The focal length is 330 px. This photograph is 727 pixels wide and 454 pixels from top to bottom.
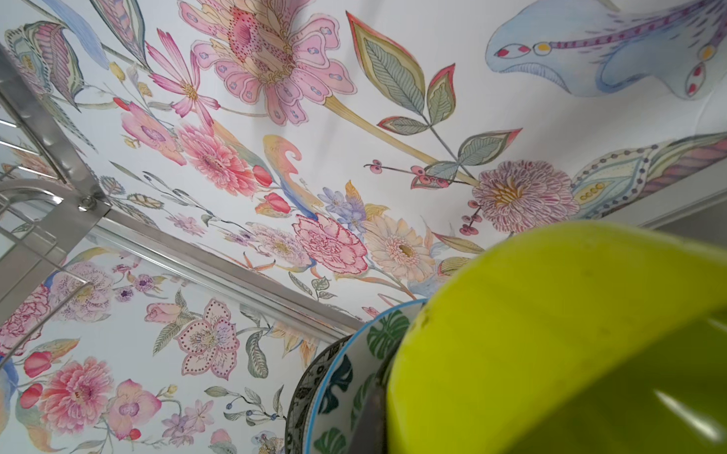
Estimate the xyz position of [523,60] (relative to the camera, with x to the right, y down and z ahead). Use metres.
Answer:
(0.103, -0.100, 0.201)

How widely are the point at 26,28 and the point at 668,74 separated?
581mm

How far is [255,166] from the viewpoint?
428mm

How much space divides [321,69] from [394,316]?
0.199 metres

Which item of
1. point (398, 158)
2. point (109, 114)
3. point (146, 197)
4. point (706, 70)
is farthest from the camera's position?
point (146, 197)

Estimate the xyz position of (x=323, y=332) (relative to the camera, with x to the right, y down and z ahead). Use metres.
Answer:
(-0.101, 0.263, 0.910)

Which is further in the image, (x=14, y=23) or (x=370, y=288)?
(x=370, y=288)

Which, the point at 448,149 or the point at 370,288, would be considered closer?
the point at 448,149

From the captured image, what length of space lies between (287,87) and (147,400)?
30.77 inches

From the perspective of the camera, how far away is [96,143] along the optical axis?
54.5 centimetres

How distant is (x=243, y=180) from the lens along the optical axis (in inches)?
18.41

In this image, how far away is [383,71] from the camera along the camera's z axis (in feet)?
0.820

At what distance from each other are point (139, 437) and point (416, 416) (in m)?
0.921

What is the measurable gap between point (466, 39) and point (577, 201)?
0.154 m

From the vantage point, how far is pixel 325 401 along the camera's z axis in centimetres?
15.0

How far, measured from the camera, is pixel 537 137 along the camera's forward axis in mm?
237

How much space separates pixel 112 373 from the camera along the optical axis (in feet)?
2.569

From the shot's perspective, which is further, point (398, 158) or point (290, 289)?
point (290, 289)

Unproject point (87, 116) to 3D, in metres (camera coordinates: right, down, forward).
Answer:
(-0.375, -0.143, 0.489)

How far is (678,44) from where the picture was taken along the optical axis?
6.31 inches

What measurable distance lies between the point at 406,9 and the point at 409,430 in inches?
8.67

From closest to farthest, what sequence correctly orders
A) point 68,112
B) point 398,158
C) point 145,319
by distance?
point 398,158 < point 68,112 < point 145,319

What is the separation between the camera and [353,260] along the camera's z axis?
53.0 centimetres
